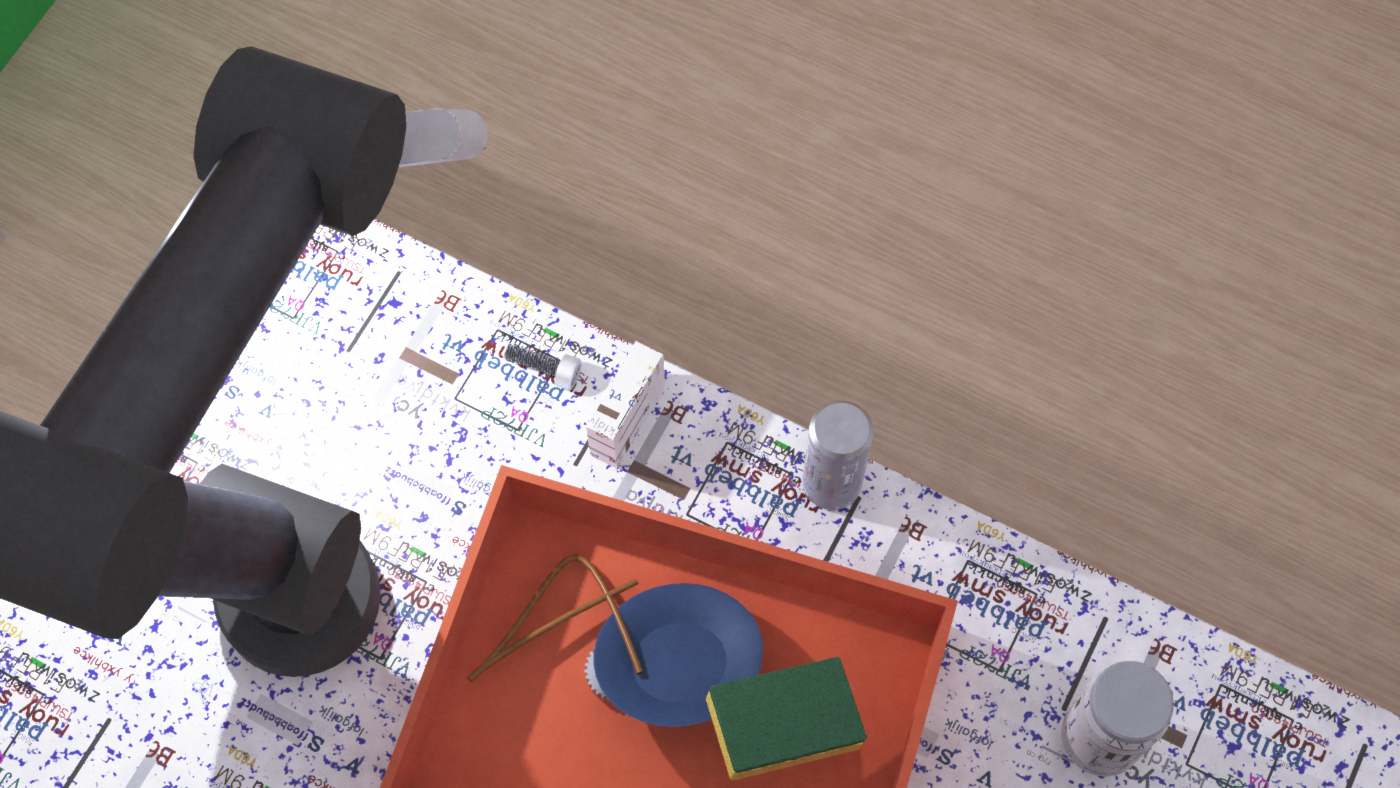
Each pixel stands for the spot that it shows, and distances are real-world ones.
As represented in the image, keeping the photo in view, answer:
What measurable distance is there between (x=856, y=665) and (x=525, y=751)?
289 mm

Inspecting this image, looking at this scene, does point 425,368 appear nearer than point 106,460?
No

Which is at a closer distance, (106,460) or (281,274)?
(106,460)

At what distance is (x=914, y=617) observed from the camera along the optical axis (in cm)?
166.5

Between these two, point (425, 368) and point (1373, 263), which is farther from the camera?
point (1373, 263)

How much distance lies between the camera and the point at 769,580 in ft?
5.564

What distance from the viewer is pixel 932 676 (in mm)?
1590

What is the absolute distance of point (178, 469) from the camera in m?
1.738

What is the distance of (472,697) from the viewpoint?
1657 mm

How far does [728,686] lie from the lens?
1574mm

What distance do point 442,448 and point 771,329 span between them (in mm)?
953

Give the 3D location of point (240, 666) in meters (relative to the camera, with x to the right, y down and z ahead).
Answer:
(-0.392, 0.232, 1.670)

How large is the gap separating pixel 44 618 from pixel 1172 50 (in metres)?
1.799

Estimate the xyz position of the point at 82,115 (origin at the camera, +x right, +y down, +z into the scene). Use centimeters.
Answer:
(-86.9, -39.2, 275.5)

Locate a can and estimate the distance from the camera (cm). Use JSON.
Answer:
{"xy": [837, 454], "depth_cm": 160.1}

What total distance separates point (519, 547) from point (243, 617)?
241mm

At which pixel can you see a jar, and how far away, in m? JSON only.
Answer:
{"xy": [1117, 718], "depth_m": 1.519}

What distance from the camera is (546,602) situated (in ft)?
5.539

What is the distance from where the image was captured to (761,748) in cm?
155.3
